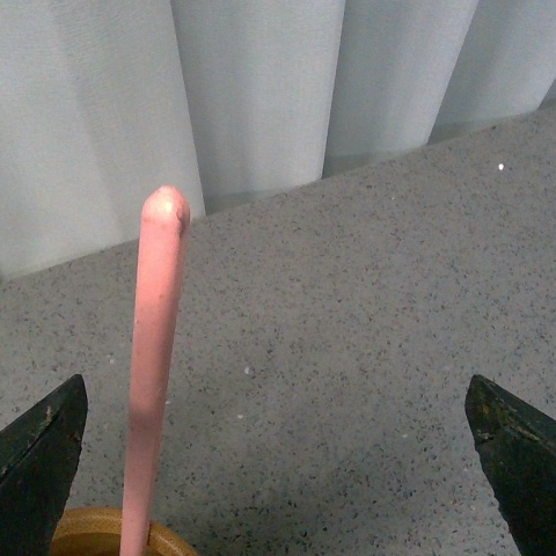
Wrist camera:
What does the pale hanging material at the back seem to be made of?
Fabric, it seems.
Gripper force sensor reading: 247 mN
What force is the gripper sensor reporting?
247 mN
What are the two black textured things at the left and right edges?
The gripper's fingers.
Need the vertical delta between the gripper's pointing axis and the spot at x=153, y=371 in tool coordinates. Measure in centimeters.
up 0.9
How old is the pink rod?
Can't tell from the photo.
